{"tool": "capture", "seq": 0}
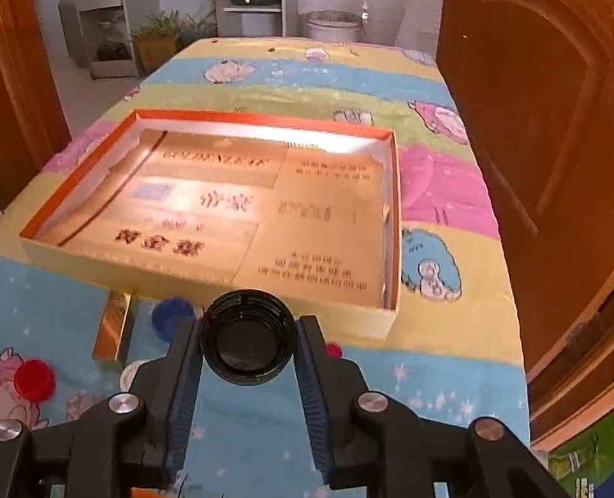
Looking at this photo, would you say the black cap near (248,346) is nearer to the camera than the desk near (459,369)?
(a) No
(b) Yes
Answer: b
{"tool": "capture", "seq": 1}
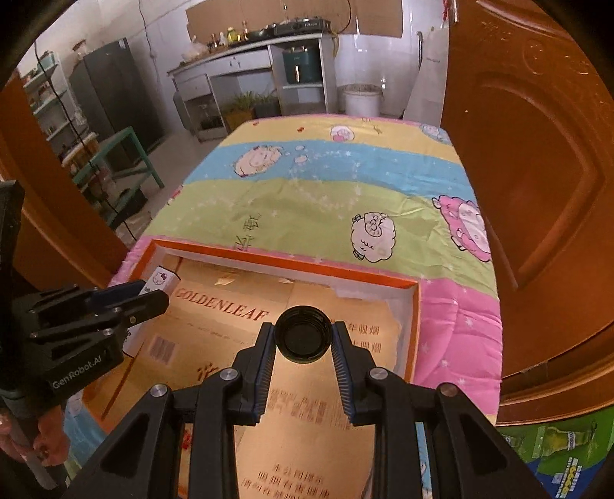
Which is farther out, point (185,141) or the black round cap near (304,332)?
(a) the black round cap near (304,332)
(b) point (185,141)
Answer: b
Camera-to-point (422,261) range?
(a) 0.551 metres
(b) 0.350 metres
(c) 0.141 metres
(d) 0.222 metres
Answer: d
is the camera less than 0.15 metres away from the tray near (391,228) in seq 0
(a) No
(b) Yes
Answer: a
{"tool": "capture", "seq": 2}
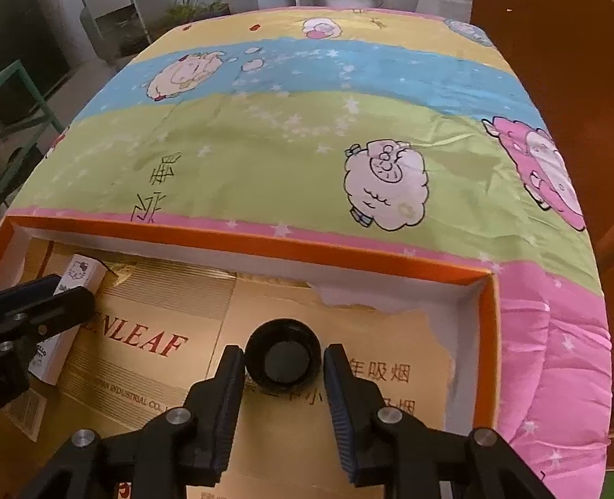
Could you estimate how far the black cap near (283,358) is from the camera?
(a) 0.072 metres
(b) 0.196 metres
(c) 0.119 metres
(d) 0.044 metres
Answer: c
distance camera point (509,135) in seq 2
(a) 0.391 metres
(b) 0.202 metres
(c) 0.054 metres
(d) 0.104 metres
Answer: b
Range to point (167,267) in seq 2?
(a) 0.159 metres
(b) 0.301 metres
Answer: a
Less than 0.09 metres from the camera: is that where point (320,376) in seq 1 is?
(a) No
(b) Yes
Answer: a
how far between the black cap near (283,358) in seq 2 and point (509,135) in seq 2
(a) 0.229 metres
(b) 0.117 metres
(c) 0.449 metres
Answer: a
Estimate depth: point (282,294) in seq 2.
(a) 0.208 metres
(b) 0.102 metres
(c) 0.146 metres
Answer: c
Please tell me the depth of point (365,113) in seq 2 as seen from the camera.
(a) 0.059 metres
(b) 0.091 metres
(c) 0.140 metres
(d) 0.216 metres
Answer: d
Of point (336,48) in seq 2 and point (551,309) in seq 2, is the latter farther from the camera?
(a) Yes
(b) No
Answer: b
